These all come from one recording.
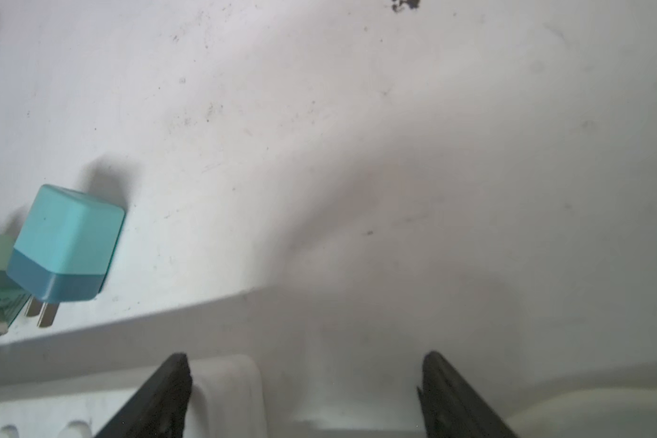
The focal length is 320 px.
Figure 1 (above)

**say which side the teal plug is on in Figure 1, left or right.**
left

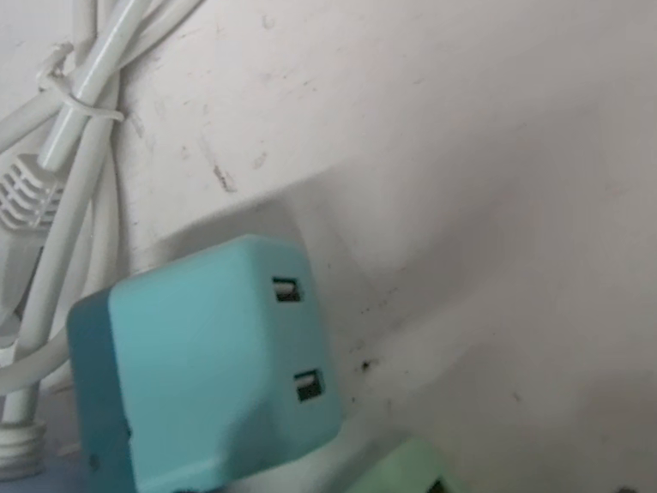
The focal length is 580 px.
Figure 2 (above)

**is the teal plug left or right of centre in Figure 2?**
left

